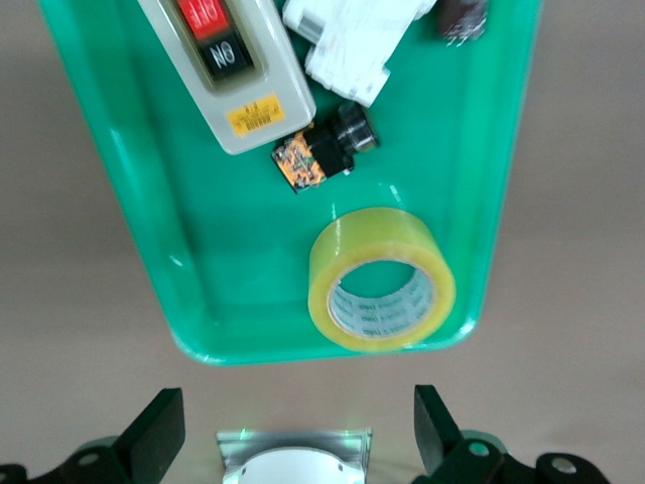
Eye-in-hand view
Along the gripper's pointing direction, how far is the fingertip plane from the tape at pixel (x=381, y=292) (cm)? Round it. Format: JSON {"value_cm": 19}
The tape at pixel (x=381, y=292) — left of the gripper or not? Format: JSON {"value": false}
